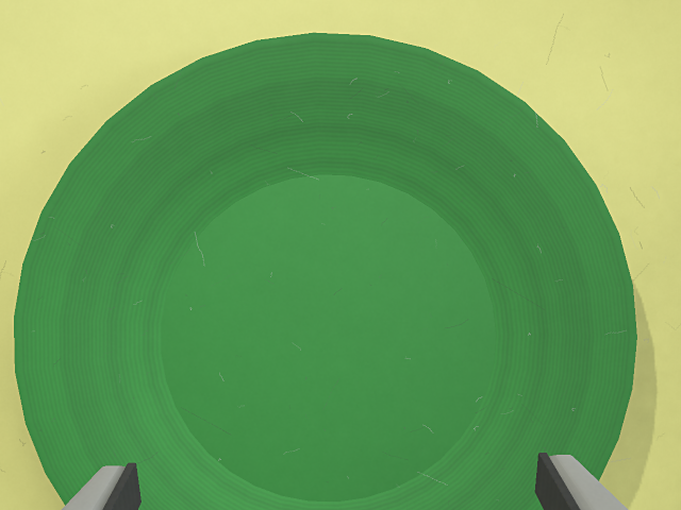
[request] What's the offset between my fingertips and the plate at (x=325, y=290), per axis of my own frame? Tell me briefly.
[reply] Looks like 5 mm left, 9 mm up and 120 mm forward.
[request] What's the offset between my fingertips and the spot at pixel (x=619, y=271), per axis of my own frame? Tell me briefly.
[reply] Looks like 123 mm right, 22 mm up and 106 mm forward.
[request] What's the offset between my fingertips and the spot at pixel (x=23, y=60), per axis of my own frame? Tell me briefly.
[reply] Looks like 137 mm left, 111 mm up and 141 mm forward.
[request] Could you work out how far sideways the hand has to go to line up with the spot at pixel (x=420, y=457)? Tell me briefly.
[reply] My estimate is 41 mm right.
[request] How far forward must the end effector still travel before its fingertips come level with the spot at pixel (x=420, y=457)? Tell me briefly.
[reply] It's 107 mm.
